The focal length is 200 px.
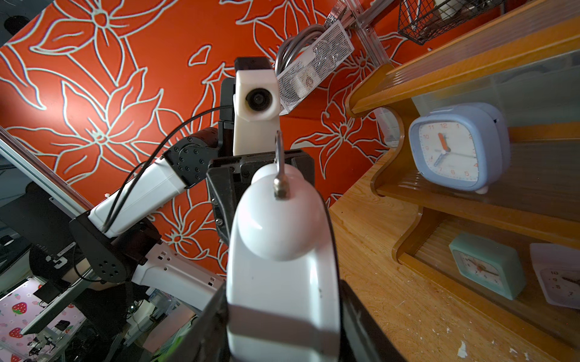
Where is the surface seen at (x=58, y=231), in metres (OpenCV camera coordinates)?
(-0.724, 0.166, 0.650)

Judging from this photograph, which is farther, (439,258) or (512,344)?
(439,258)

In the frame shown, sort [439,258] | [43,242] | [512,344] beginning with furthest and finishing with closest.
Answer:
1. [43,242]
2. [439,258]
3. [512,344]

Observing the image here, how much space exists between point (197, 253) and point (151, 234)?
0.39m

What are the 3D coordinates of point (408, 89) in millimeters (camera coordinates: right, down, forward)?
(141, -91, 229)

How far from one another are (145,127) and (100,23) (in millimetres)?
271

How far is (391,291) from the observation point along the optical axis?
1.250 ft

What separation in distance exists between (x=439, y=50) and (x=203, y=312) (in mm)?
344

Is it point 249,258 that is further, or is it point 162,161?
point 162,161

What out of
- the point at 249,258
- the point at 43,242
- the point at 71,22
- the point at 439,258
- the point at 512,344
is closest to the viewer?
the point at 249,258

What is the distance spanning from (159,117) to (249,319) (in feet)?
2.27

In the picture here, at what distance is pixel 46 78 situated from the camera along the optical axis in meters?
0.55

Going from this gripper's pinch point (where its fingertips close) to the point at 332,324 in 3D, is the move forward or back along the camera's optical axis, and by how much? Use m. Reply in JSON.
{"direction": "back", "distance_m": 0.023}

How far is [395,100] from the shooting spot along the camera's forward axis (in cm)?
24.9

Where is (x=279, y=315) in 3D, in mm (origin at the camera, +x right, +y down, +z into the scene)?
(-2, 47, 74)

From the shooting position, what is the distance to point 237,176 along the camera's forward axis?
17.5 centimetres

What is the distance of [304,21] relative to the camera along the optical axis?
2.178ft

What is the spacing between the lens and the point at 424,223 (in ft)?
1.31

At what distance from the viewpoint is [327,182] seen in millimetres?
779

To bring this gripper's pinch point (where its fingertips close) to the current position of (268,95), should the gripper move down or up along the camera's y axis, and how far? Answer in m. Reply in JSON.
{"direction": "up", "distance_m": 0.120}

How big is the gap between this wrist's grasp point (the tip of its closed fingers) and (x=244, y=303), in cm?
2.7

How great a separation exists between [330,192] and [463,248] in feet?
1.70

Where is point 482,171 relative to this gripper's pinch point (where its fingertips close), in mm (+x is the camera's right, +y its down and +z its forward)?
(207, -56, 117)

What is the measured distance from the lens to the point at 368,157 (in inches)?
31.49

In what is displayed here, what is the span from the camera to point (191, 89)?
626 millimetres

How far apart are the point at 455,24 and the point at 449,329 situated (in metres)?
0.48
